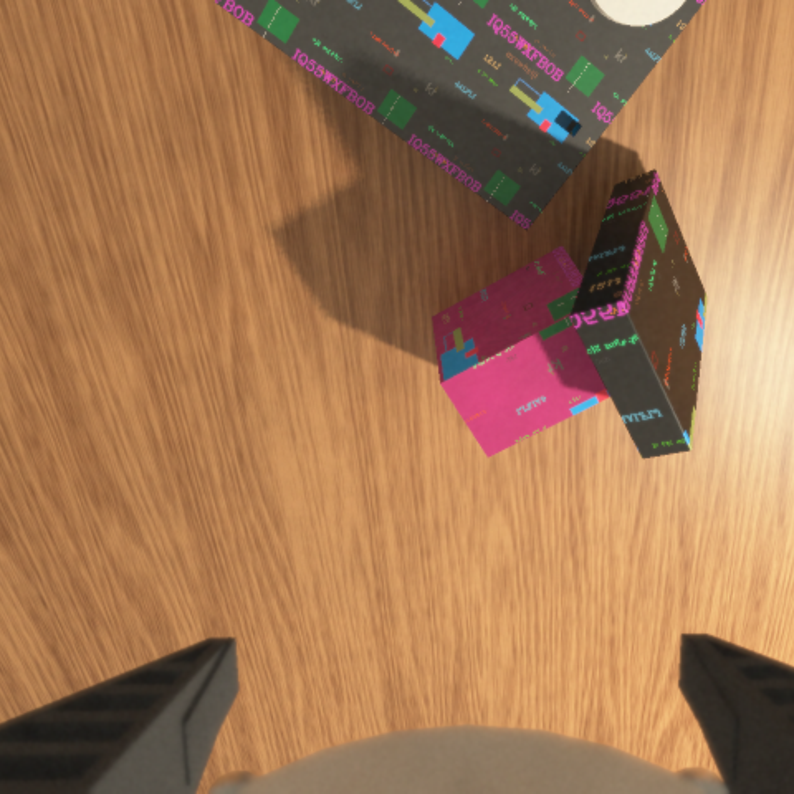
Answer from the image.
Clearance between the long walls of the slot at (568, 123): 0.006 m
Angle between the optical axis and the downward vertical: 29 deg
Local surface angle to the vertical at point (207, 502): 90 deg
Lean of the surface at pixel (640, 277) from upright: 25 deg
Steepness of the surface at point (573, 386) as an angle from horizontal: 0 deg
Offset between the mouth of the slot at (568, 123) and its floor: 0.008 m
